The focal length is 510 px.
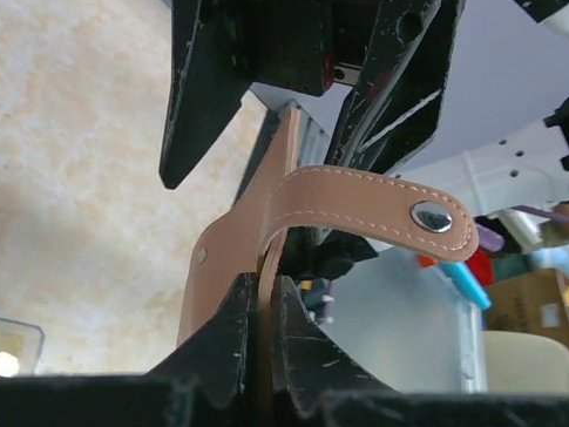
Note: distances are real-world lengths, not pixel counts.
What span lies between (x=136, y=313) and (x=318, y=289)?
0.916 ft

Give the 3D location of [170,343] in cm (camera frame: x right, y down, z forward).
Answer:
(-10.9, 12.4, 47.8)

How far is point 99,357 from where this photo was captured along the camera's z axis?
418 mm

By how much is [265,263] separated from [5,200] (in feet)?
1.179

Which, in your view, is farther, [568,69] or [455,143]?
[455,143]

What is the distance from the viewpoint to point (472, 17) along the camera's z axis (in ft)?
2.195

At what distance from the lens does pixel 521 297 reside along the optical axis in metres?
3.108

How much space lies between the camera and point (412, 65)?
200mm

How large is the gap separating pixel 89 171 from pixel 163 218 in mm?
90

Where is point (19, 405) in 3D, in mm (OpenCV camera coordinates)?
(-17, 12, 31)

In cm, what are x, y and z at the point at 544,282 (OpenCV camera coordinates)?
(154.3, 40.9, 305.3)

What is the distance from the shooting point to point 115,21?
0.591 metres

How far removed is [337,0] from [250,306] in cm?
14.5

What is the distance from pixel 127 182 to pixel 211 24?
1.097 ft

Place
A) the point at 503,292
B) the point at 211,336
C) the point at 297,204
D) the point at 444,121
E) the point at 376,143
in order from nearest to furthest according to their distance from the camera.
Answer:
1. the point at 211,336
2. the point at 297,204
3. the point at 376,143
4. the point at 444,121
5. the point at 503,292

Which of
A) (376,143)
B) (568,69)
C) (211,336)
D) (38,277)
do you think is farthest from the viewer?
(568,69)

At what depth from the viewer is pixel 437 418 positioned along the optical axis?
3.2cm

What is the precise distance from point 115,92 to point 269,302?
492mm

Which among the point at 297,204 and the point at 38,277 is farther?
the point at 38,277

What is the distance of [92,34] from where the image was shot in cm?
55.5

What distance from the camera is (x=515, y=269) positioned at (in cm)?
323.0

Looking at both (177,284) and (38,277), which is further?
(177,284)

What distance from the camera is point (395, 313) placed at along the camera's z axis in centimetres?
80.8
